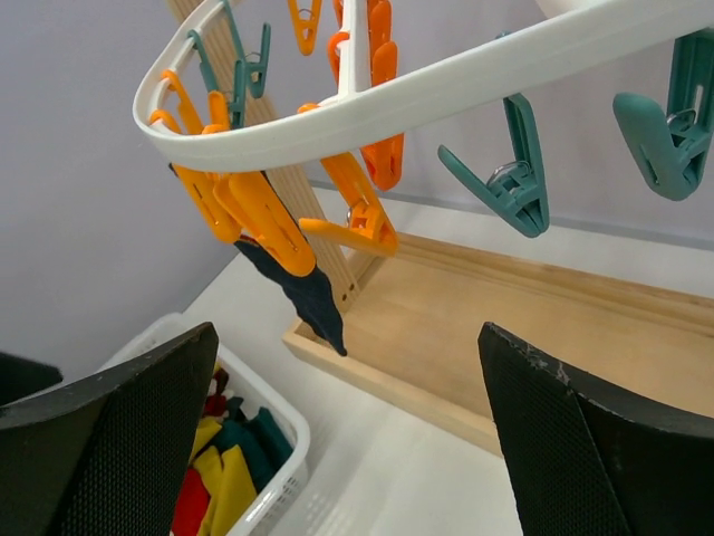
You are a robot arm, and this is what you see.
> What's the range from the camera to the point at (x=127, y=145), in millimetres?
I'd estimate 732 millimetres.
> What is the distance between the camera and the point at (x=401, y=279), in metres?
About 0.679 metres from the camera.
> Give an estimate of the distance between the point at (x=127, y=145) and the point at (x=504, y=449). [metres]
roughly 0.788 metres
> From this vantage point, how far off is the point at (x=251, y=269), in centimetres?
82.6 centimetres, roughly.
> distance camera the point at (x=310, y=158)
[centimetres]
Approximately 14.6 centimetres.
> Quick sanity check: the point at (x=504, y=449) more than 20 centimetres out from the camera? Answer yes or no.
no
